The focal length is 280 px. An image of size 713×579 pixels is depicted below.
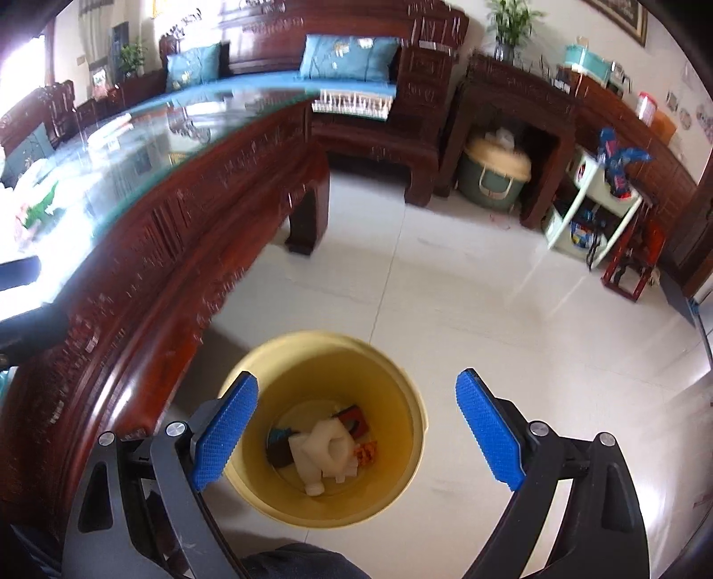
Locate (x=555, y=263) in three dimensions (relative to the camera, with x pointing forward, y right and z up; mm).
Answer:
(1001, 913, 163)

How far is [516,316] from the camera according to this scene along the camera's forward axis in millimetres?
798

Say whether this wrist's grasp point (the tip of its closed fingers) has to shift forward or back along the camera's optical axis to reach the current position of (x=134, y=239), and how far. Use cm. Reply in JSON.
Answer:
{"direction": "forward", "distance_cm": 10.1}

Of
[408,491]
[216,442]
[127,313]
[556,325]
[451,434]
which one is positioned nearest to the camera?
[216,442]

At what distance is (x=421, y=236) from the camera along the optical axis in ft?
3.19

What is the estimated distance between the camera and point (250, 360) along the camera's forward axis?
1.175 ft

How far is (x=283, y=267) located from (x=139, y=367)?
591 millimetres

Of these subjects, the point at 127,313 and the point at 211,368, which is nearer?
the point at 127,313

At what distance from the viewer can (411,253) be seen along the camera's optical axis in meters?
0.92

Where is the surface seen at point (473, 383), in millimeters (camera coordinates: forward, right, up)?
(97, 47, -33)

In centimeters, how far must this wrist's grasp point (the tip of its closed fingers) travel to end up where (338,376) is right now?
37.9

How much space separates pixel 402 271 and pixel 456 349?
29.9 centimetres

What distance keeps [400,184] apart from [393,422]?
1.07 meters

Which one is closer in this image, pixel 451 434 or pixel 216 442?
pixel 216 442

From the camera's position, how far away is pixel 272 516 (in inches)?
9.21

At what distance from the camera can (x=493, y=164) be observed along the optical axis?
958 mm

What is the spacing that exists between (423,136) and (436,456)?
1.03m

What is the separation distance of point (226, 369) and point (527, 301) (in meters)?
0.98

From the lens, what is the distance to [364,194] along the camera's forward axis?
1099 millimetres

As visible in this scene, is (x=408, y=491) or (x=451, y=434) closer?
(x=408, y=491)

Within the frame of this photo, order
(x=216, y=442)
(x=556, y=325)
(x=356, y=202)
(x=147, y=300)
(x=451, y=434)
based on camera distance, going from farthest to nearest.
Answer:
(x=356, y=202) > (x=556, y=325) > (x=451, y=434) > (x=147, y=300) > (x=216, y=442)

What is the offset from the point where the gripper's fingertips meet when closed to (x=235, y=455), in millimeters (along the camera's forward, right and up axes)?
(180, -168, -181)

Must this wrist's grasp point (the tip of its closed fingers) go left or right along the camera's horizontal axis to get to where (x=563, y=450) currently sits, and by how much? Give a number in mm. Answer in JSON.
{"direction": "right", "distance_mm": 60}

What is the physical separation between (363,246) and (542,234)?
37.78 inches

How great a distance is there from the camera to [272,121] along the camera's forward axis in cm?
40.8

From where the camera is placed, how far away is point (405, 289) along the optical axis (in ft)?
2.68

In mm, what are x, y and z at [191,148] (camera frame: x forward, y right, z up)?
(257, -202, 186)
